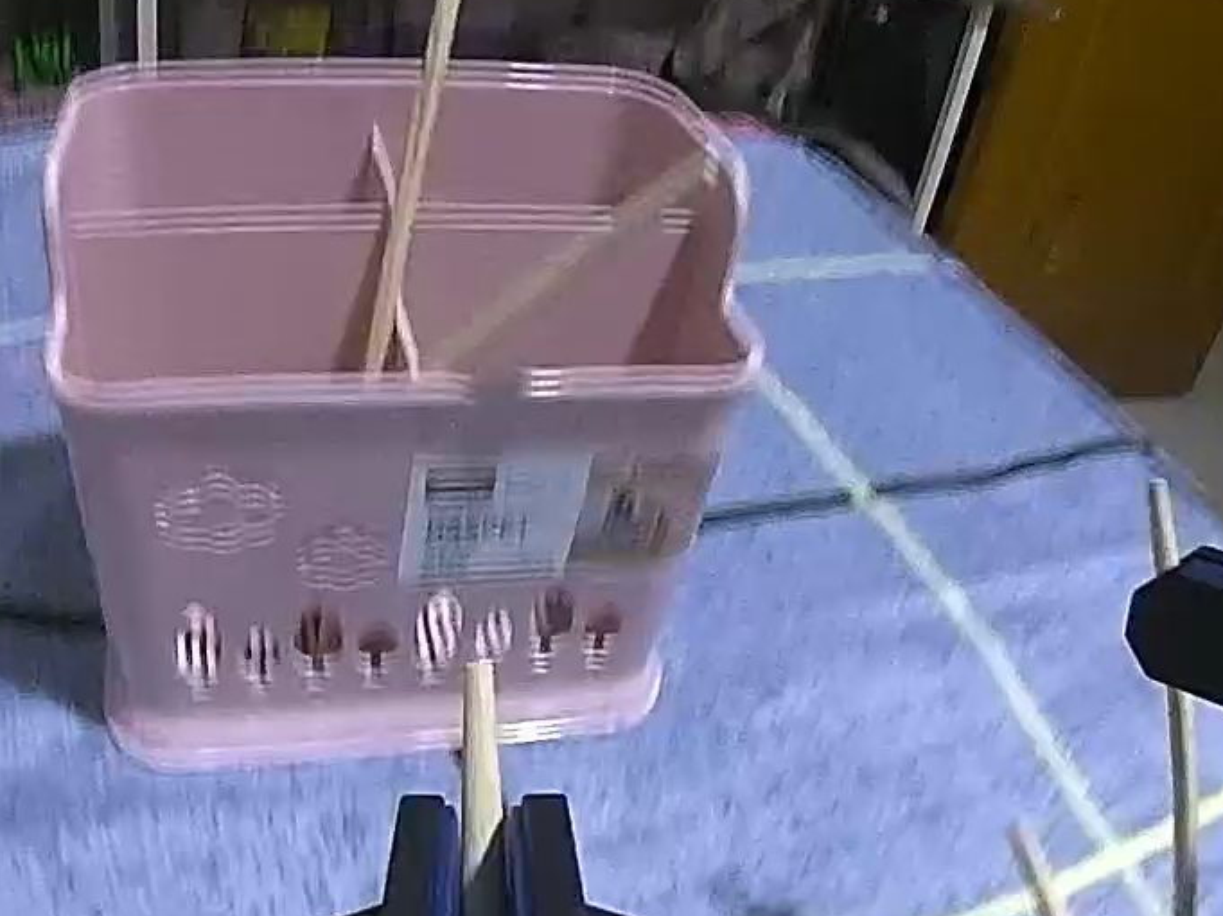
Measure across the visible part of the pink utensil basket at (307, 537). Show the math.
Actual size ≈ 13.8 cm
Edge pixels: (62, 424), (752, 376)
Size in pixels = √((752 - 62)² + (424 - 376)²) = 692 px
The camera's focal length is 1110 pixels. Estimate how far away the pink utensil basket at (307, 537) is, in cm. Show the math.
Depth = focal length · actual size / size in pixels = 1110 · 13.8 / 692 = 22.1 cm
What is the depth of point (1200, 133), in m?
1.474
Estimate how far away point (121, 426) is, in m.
0.199
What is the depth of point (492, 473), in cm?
22.7
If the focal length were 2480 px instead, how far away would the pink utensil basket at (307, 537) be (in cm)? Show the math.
Depth = focal length · actual size / size in pixels = 2480 · 13.8 / 692 = 49.5 cm
